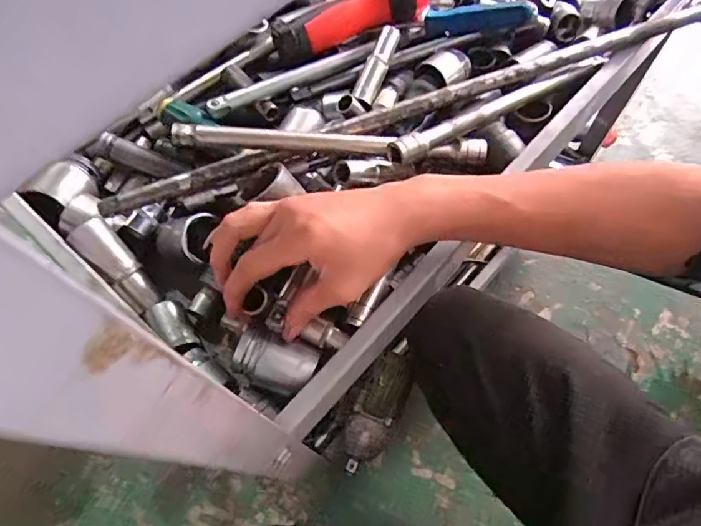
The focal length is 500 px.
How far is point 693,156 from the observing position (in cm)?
102.8

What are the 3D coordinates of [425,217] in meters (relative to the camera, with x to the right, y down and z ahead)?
(0.047, -0.029, 0.311)

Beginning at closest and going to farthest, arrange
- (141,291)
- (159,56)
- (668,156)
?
(141,291) < (159,56) < (668,156)

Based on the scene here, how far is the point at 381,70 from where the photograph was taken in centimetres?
46.0

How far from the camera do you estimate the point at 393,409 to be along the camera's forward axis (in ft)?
1.895

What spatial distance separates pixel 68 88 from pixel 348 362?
0.648m

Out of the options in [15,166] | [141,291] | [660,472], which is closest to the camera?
[141,291]

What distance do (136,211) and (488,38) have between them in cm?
36.5

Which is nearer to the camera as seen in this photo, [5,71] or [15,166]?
[5,71]

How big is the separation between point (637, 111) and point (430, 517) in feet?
3.134

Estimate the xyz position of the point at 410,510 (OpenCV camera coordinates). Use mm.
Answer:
(87, 356, 706)

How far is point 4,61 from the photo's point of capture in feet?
2.289

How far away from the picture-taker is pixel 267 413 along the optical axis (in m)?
0.351

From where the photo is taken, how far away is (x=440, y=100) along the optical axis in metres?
0.429

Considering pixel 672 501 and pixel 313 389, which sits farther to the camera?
pixel 672 501

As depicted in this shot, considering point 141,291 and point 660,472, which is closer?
point 141,291

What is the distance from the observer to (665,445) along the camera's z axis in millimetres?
439

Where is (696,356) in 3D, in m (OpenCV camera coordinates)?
(0.585, 0.158, 0.811)

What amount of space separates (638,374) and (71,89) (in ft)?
3.241

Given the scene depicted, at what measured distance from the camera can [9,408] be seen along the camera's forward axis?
86.2 cm

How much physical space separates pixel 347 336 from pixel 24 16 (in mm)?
638

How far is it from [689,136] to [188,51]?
1.011 metres

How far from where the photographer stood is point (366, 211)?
0.311 meters
